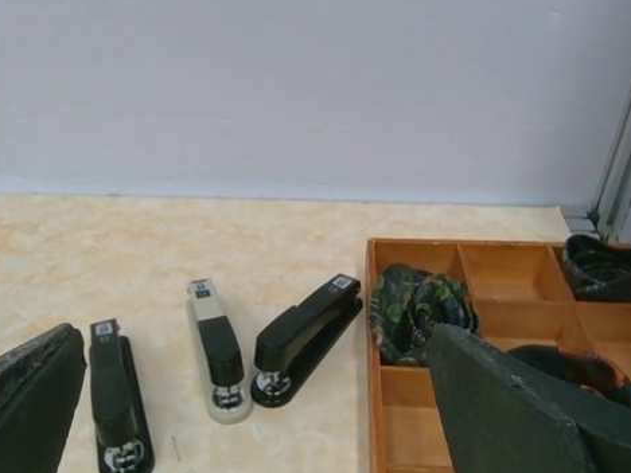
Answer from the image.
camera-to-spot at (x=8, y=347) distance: 52.8 cm
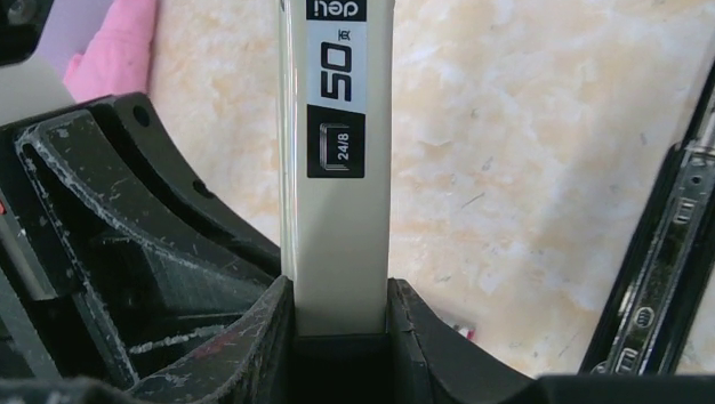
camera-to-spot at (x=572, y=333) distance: 27.8 cm
